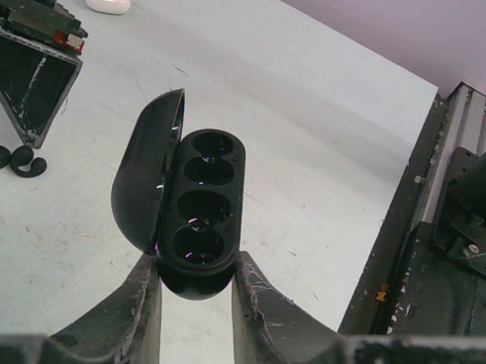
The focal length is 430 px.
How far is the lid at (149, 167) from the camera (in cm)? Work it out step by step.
Real size ≈ 1.4 cm
Edges: (122, 161), (167, 171)
Size in pixels = √((167 − 122)² + (171 − 161)²) = 46 px
Depth = focal length × real size / size in pixels = 430 × 1.4 / 46 = 13.1 cm
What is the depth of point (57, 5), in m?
0.28
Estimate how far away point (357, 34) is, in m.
0.70
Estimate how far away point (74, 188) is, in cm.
33.0
